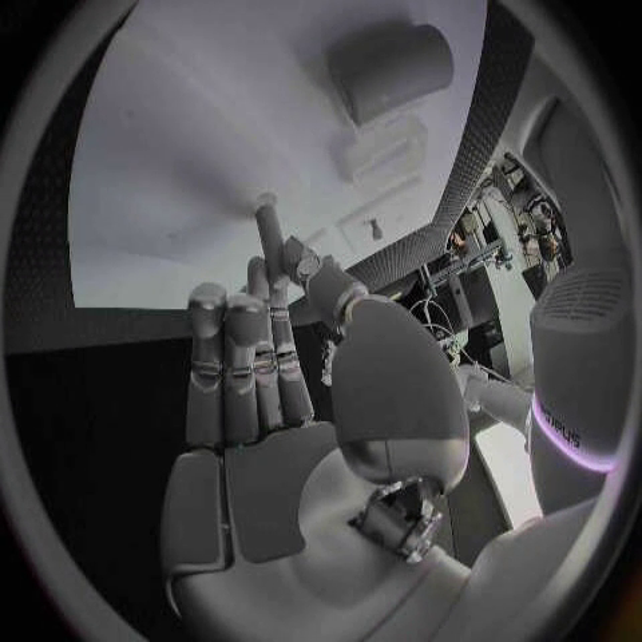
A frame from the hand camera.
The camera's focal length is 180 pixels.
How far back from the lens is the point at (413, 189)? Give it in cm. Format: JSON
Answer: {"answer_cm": 17.9}
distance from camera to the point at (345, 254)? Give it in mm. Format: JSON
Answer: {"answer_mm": 284}
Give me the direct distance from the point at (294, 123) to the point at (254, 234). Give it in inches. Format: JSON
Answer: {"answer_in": 3.8}
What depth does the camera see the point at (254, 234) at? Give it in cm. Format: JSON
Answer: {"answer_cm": 16.2}
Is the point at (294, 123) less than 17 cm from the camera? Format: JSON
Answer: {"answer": true}
